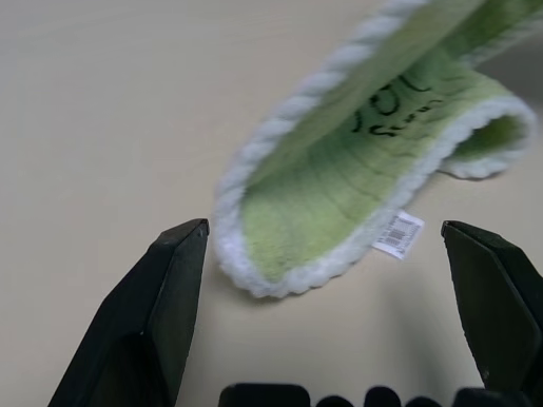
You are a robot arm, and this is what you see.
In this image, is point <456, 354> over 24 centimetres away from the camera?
Nope
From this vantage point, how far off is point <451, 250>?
11.6 centimetres
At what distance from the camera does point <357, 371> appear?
14.7 centimetres
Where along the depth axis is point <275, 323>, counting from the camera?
16.1 centimetres
